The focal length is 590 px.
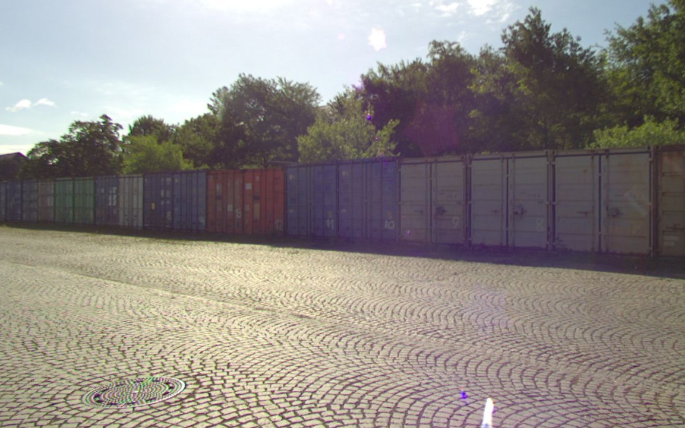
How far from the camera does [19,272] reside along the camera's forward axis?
42.9 ft

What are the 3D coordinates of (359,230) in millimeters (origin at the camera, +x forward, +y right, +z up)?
(18816, 566, -500)

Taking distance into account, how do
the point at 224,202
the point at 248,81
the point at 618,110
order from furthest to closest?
1. the point at 248,81
2. the point at 618,110
3. the point at 224,202

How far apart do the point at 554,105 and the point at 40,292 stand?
97.4 ft

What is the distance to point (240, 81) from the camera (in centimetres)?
5642

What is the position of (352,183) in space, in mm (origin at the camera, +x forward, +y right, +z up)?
(19042, 340, 944)

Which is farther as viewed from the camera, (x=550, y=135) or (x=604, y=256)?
(x=550, y=135)

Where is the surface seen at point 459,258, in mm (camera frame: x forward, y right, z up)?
(14324, 2862, -1060)

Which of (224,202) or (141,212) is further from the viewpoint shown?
(141,212)

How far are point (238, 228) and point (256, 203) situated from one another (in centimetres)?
140

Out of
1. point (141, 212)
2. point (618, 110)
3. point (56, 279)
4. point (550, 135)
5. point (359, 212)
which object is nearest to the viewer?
point (56, 279)

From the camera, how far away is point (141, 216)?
28376mm

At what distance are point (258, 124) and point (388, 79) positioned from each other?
527 inches

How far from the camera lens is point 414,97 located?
152ft

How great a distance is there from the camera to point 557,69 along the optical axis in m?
32.4

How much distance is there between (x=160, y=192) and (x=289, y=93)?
3371 centimetres

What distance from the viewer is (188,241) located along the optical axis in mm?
22122

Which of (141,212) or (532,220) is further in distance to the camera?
(141,212)

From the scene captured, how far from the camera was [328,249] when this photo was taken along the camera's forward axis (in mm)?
17535

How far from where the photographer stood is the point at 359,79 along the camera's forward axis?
4494 cm

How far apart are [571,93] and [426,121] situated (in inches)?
566

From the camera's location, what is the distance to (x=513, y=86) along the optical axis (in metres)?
34.8

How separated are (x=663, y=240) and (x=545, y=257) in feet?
8.56
